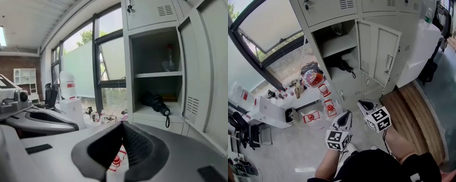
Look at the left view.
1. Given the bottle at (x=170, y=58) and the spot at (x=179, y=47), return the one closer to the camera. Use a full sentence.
Between the bottle at (x=170, y=58) and the spot at (x=179, y=47), the lens is nearest to the spot at (x=179, y=47).
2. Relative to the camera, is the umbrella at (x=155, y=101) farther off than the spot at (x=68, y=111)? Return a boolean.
false
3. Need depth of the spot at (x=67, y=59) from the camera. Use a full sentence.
The distance between the lens and the spot at (x=67, y=59) is 2175 mm.
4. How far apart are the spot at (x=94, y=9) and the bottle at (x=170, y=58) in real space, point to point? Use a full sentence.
From the spot at (x=94, y=9) to the bottle at (x=170, y=58) it is 1826 mm.
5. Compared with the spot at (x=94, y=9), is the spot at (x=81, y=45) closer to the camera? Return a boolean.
false
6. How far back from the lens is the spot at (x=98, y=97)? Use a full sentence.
Looking through the camera, the spot at (x=98, y=97) is about 1537 mm away.
